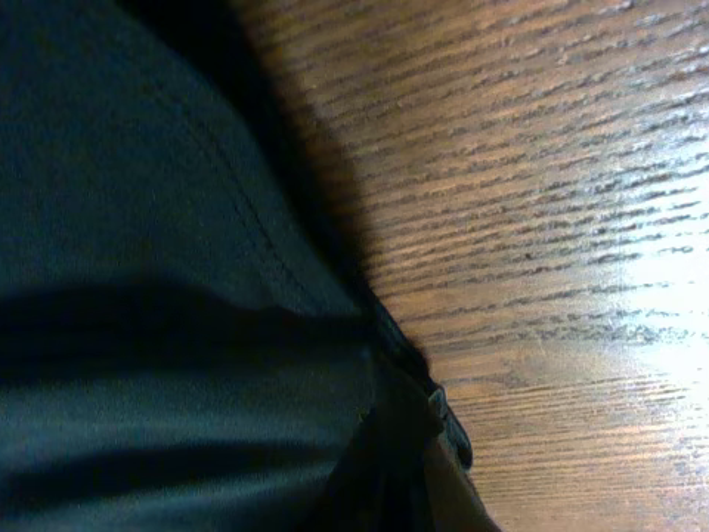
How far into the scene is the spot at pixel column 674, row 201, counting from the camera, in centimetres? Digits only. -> 7.1
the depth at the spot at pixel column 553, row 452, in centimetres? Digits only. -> 10.7
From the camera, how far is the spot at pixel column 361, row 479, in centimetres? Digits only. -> 6.6
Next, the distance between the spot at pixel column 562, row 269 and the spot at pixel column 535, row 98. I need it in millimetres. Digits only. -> 30
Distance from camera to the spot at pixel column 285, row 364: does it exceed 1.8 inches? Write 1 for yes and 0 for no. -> 1
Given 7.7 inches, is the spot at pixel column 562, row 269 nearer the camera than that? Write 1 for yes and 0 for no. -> 1
